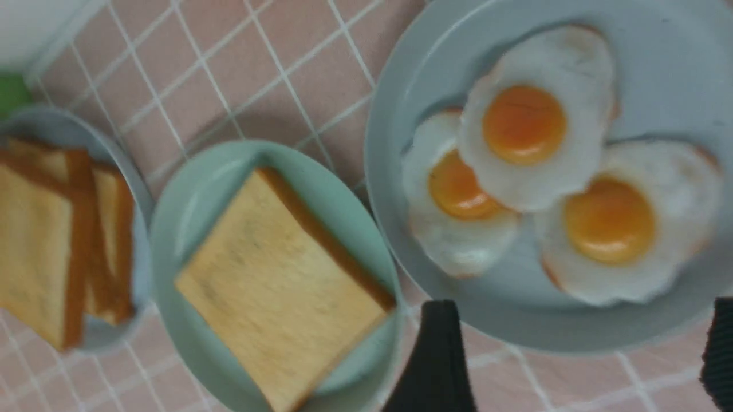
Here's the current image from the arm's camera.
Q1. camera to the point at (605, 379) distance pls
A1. About 27.5 centimeters from the camera.

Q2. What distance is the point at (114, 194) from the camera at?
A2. Around 37.5 centimeters.

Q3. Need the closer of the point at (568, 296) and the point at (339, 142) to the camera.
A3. Pretty sure it's the point at (568, 296).

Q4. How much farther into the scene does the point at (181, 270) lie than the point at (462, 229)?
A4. I'd say 9.4 centimeters.

